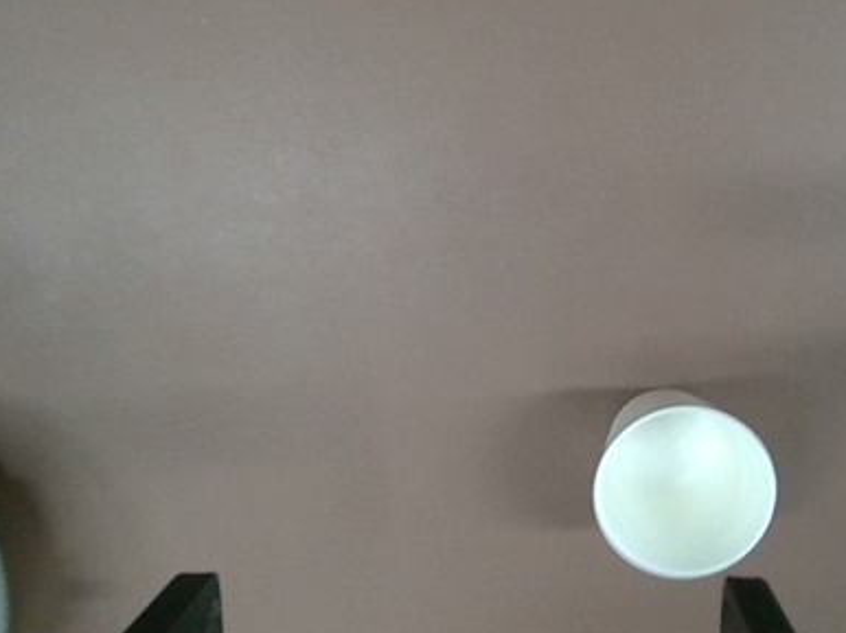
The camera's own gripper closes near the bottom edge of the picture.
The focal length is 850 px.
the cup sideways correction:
3.7 inches right.
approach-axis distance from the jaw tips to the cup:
10.9 inches.
